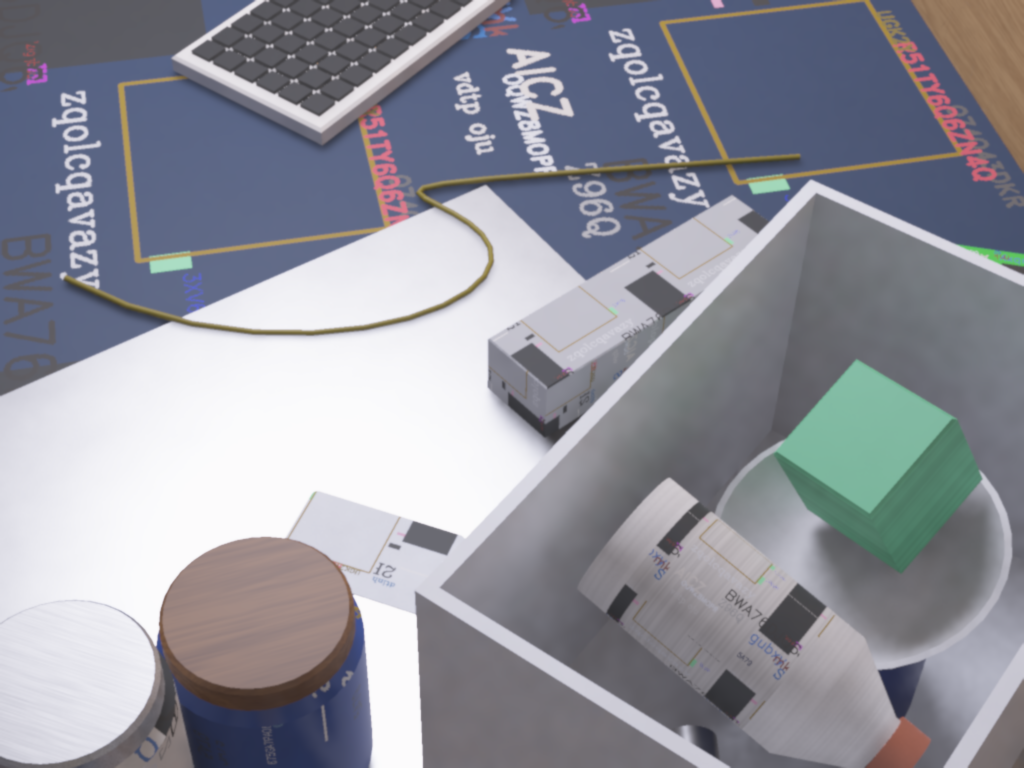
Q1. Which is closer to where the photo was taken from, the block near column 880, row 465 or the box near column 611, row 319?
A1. the block

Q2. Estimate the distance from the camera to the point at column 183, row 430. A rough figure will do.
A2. ~921 mm

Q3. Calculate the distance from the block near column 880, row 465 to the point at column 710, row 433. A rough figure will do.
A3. ~151 mm

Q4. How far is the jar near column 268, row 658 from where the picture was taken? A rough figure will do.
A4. ~690 mm

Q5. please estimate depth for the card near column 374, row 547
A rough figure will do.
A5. ~868 mm

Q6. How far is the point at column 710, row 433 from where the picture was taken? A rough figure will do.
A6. ~837 mm

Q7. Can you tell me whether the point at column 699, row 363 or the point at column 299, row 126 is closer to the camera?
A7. the point at column 699, row 363

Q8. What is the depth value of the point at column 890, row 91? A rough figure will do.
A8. ~1140 mm

